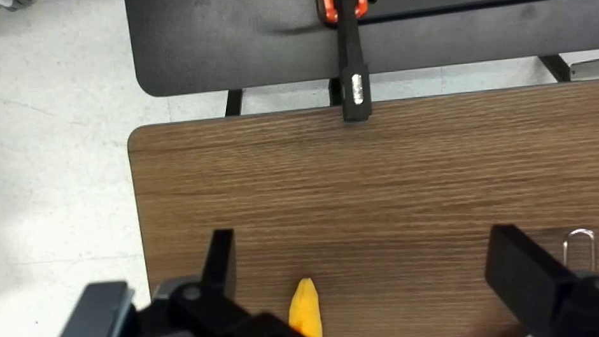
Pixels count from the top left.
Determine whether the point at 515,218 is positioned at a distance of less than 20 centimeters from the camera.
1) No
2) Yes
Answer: 1
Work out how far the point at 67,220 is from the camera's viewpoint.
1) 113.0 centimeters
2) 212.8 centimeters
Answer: 1
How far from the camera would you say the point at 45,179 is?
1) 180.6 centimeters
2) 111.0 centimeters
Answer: 2
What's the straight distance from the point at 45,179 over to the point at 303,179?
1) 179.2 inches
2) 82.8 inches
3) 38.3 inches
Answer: 3
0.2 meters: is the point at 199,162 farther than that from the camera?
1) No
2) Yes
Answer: 2
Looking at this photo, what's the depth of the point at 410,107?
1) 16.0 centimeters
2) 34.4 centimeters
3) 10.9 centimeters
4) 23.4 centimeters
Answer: 2
